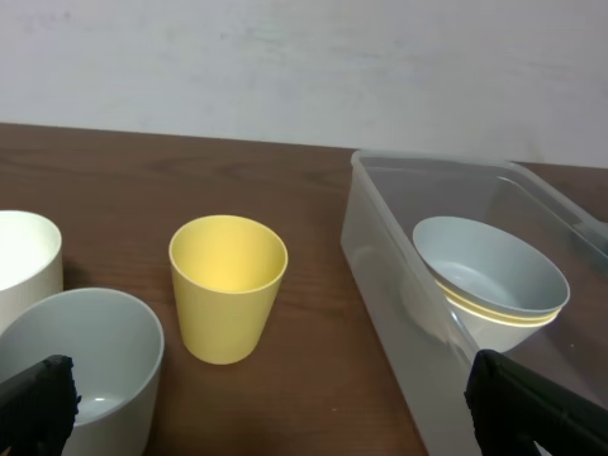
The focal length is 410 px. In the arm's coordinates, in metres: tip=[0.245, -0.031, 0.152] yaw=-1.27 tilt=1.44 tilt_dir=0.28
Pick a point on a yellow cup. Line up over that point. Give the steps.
Yellow cup: at (226, 248)
Spot straight below the gripper: below the image
Error right in the image ≈ -0.011 m
Error up in the image ≈ 0.181 m
Image right, in the arm's axes = (cos(yaw), sin(yaw)) = (cos(-1.27), sin(-1.27)) = (0.296, -0.955)
Image up, in the arm's axes = (-sin(yaw), cos(yaw)) = (0.955, 0.296)
Move = error right × image right + error up × image up = -0.011 × (0.296, -0.955) + 0.181 × (0.955, 0.296) = (0.170, 0.064) m
Goal = tip + move = (0.245, -0.031) + (0.170, 0.064) = (0.415, 0.033) m
Distance to move = √(0.170² + 0.064²) = 0.182 m
Lined up before the move (within 0.02 m)? 0.182 ≥ 0.02, so no
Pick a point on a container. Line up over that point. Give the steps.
Container: at (597, 352)
Spot straight below the gripper: below the image
Error right in the image ≈ 0.285 m
Error up in the image ≈ 0.150 m
Image right, in the arm's axes = (cos(yaw), sin(yaw)) = (cos(-1.27), sin(-1.27)) = (0.296, -0.955)
Image up, in the arm's axes = (-sin(yaw), cos(yaw)) = (0.955, 0.296)
Move = error right × image right + error up × image up = 0.285 × (0.296, -0.955) + 0.150 × (0.955, 0.296) = (0.228, -0.228) m
Goal = tip + move = (0.245, -0.031) + (0.228, -0.228) = (0.473, -0.259) m
Distance to move = √(0.228² + (-0.228)²) = 0.322 m
Lined up before the move (within 0.02 m)? 0.322 ≥ 0.02, so no
